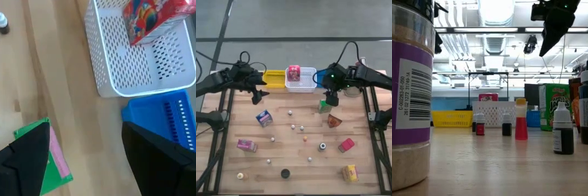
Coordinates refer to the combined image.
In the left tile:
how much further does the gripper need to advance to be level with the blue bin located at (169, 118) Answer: Roughly 22.3 cm.
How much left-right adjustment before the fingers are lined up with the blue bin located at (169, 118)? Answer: 17.5 cm right.
